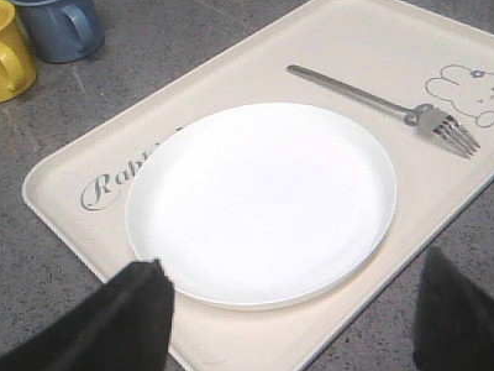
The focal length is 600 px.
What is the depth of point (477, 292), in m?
0.101
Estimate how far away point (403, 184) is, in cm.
43.1
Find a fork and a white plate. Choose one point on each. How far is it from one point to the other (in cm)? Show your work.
Fork: pixel (425, 116), depth ~ 47.0 cm
White plate: pixel (266, 200), depth ~ 42.6 cm
Offset across the image ~ 13.7 cm
Depth offset = 47.0 - 42.6 = 4.4 cm
Straight-line distance = sqrt(offset across the image**2 + depth offset**2) = sqrt(13.7**2 + 4.4**2) = 14.4 cm
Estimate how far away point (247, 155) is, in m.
0.462
